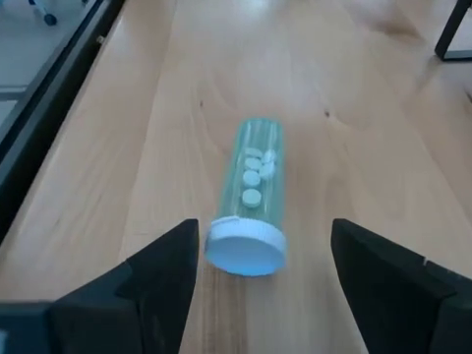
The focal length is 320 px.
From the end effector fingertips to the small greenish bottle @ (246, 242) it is 0.013 metres.
